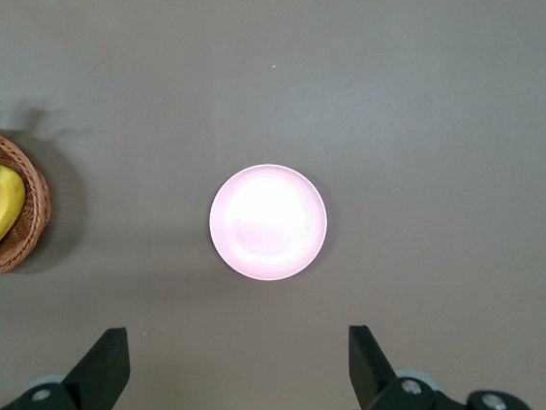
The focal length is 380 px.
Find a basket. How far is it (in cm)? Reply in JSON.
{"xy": [19, 241], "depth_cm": 64.1}
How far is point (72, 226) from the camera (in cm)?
66.7
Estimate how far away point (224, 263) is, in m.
0.663
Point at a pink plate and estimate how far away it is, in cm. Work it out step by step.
Position in the image: (268, 212)
Edge pixels: (210, 222), (326, 222)
Span in pixels = 326 - 210 = 116 px
Actual span ≈ 19.7 cm
Distance from the camera = focal length · actual span / span in pixels = 380 · 19.7 / 116 = 64.5 cm
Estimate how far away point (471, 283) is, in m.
0.652
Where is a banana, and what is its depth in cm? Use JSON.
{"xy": [2, 214], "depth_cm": 61.2}
